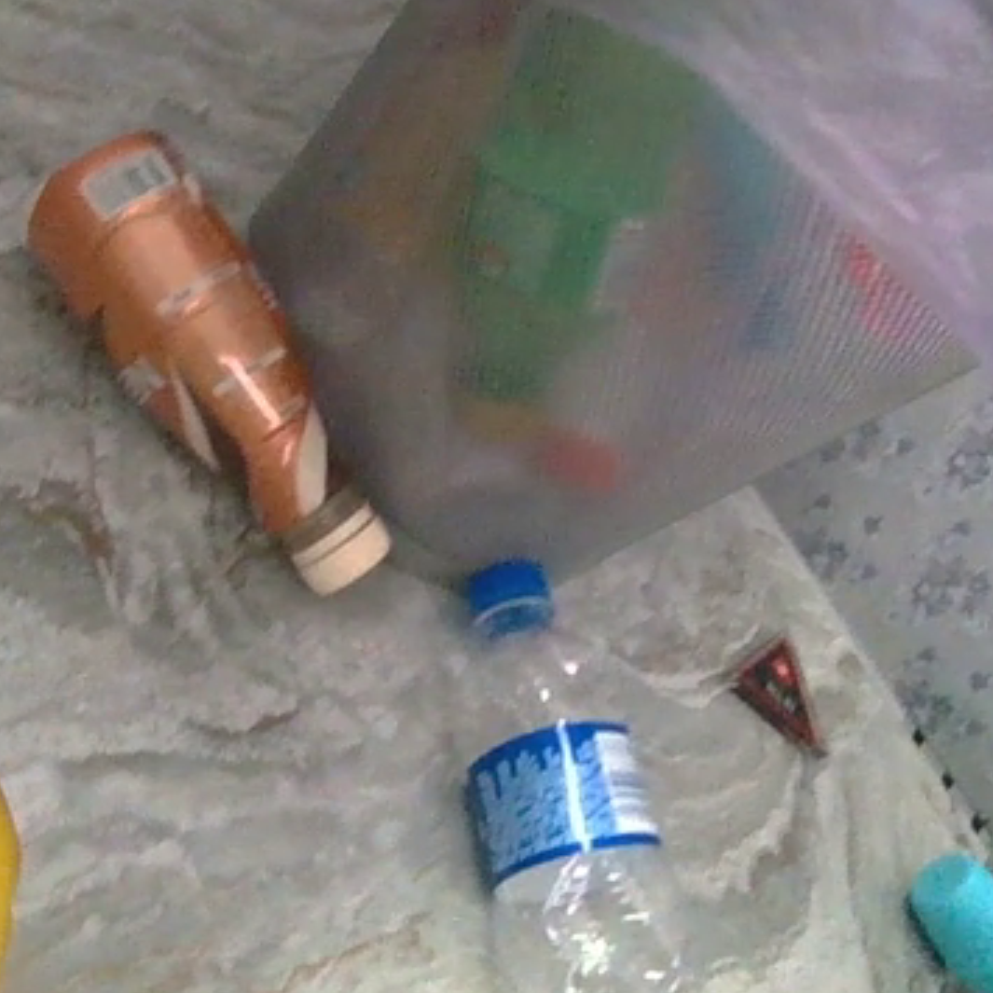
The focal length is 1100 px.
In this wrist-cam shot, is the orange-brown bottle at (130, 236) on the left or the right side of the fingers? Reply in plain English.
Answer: I'd say left.
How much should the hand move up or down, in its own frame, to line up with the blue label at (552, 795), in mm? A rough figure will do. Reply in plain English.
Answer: The up/down offset of the blue label at (552, 795) from the tool axis, in the gripper's own frame, is 186 mm down.
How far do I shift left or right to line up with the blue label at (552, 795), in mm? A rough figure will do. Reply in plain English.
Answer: Something like 13 mm right.
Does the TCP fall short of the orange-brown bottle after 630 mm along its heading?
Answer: no
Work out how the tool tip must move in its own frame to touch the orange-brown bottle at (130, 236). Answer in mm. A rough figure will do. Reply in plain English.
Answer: It's 121 mm left, 24 mm down and 265 mm forward in the gripper's frame.
